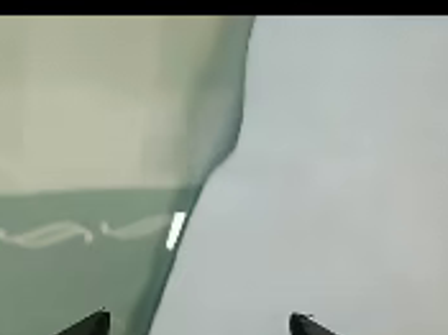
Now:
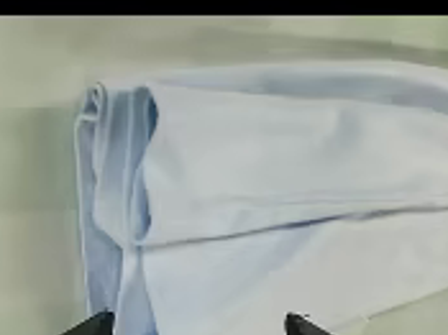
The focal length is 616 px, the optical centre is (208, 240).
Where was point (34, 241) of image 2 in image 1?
out of view
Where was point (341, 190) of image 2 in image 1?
out of view
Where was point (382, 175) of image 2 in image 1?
out of view
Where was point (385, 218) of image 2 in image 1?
out of view
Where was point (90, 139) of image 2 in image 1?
out of view
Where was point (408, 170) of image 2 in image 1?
out of view
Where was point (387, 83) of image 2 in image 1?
out of view
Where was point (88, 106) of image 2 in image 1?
out of view
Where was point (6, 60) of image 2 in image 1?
out of view
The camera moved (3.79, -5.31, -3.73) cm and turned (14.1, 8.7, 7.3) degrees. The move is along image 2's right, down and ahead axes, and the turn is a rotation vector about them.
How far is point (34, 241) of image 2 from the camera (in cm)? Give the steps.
Match in image 1: out of view, so can't triangulate
Depth by eye ≈ 23.5 cm
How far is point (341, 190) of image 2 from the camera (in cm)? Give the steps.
Match in image 1: out of view, so can't triangulate
Depth by eye ≈ 32.5 cm
